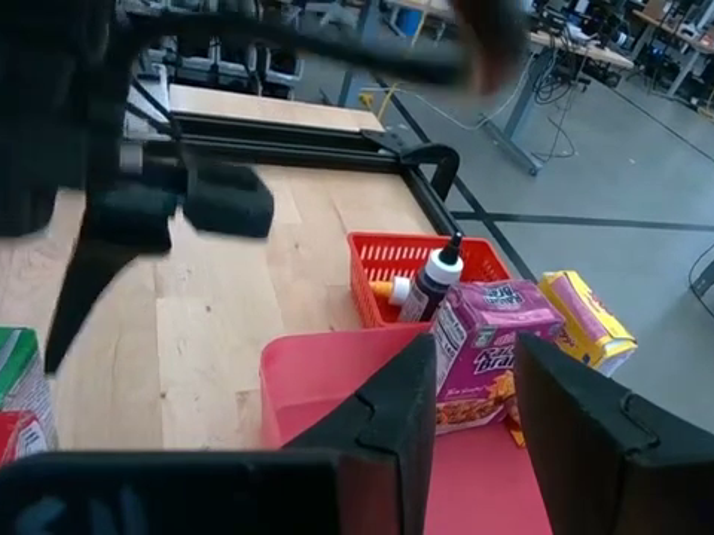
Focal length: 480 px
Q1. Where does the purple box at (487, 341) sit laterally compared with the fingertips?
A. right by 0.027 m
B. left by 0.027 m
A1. A. right by 0.027 m

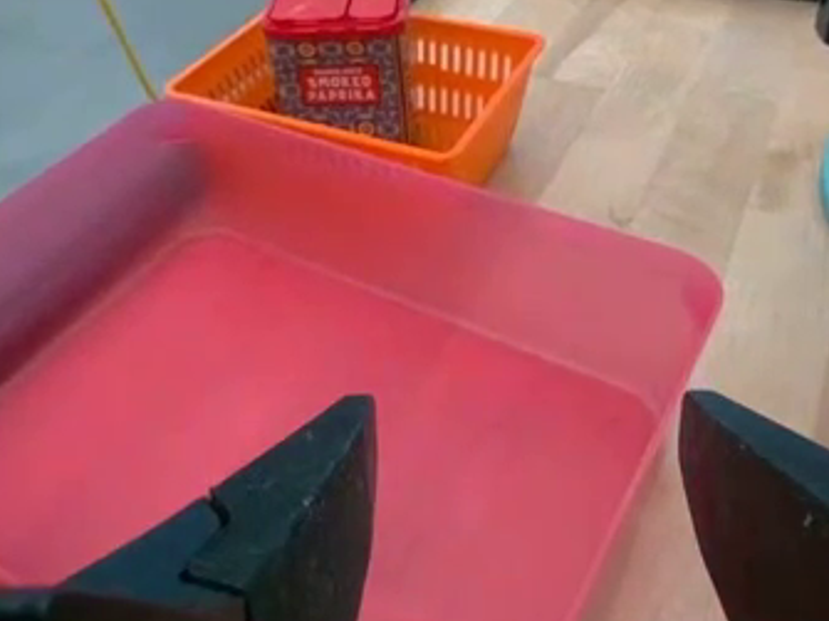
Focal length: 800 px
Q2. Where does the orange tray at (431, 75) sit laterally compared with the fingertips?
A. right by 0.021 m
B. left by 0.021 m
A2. B. left by 0.021 m

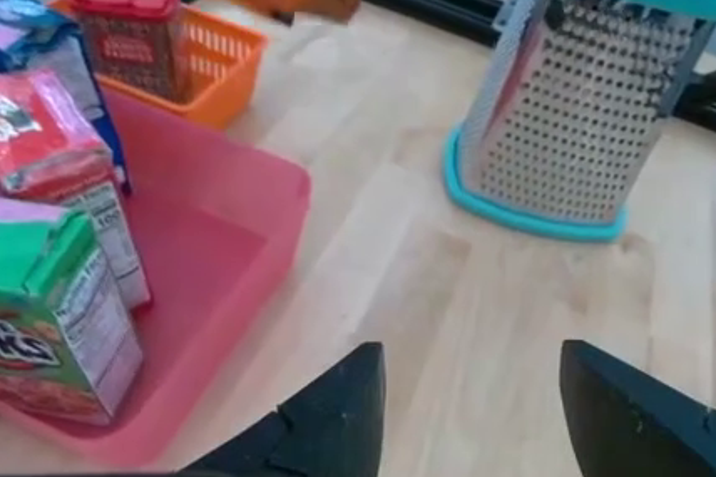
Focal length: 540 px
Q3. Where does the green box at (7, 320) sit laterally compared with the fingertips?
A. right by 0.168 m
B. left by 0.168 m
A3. B. left by 0.168 m

